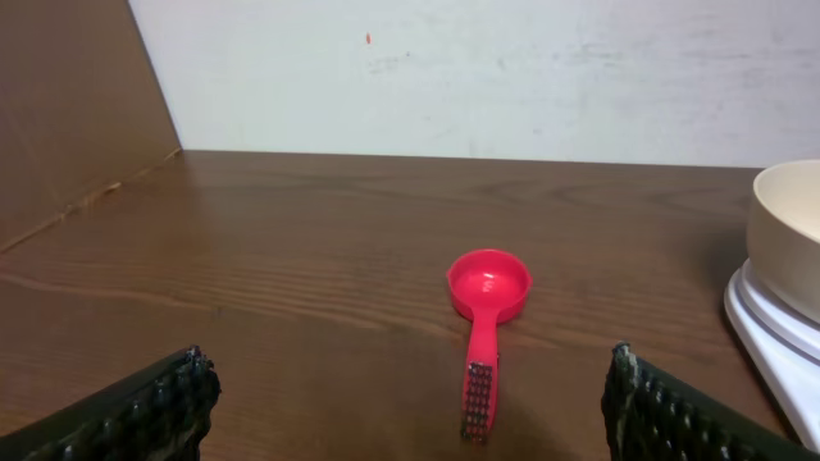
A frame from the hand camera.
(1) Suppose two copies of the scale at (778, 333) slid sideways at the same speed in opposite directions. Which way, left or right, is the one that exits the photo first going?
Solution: right
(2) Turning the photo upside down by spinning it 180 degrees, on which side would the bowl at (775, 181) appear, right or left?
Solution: left
